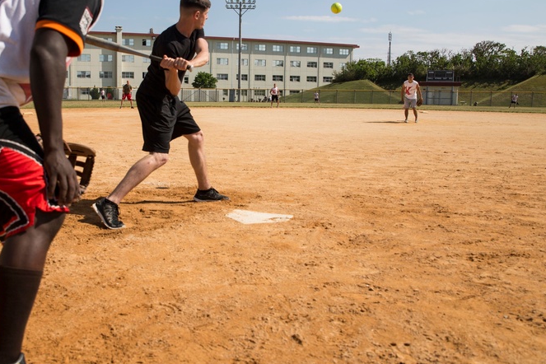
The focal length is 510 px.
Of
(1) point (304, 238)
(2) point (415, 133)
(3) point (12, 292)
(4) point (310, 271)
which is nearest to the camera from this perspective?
(3) point (12, 292)

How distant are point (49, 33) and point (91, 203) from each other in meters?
3.65

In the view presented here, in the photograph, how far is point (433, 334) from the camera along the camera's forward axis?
2.59 m

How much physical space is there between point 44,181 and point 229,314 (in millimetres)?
1275

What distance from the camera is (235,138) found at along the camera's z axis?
41.6ft

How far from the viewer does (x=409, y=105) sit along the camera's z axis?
69.9 feet

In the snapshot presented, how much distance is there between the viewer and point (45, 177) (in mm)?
1919

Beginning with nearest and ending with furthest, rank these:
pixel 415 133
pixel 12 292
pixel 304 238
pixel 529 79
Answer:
pixel 12 292
pixel 304 238
pixel 415 133
pixel 529 79

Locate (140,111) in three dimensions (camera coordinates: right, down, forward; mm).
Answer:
(-1353, -718, 5104)

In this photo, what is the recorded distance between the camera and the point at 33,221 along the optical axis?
189 centimetres

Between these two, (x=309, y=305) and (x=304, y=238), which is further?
(x=304, y=238)

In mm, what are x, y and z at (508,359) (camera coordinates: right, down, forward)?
(1021, 774, 2401)

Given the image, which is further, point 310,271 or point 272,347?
point 310,271

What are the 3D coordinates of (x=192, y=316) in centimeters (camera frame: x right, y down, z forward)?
(-43, 71, 271)

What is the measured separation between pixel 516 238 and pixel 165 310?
294 cm

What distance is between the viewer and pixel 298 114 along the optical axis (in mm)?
28869

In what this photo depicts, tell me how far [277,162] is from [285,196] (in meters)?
2.76

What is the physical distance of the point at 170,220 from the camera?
4.62 m

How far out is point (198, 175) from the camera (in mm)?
5427

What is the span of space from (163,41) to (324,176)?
312 centimetres

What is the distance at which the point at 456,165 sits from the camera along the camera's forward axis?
27.7ft

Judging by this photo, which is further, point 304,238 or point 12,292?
point 304,238

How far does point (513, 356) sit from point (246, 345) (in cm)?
118
